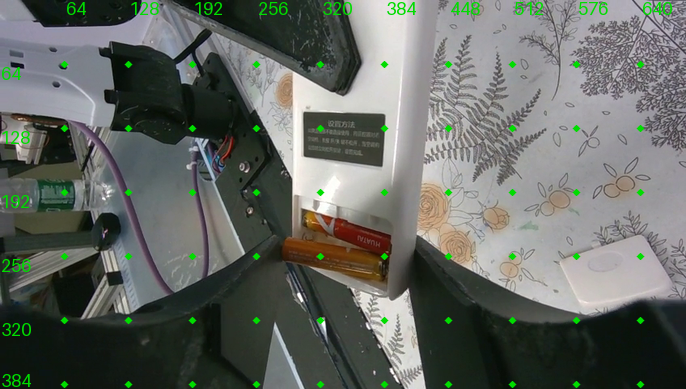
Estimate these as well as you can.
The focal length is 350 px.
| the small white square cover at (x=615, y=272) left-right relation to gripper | right |
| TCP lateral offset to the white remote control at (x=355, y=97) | right by 0.4 cm |
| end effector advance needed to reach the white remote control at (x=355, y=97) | 1.8 cm |
